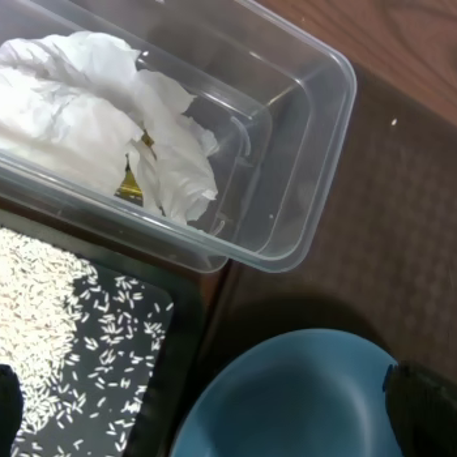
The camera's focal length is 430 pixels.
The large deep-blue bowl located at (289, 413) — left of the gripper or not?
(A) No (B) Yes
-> (A)
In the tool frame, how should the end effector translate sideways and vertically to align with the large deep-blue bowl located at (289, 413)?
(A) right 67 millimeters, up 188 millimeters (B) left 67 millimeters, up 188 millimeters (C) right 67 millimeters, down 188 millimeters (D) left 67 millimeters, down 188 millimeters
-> (C)
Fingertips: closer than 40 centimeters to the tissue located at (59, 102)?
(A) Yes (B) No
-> (A)
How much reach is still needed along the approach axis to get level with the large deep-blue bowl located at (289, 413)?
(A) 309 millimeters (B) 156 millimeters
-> (B)
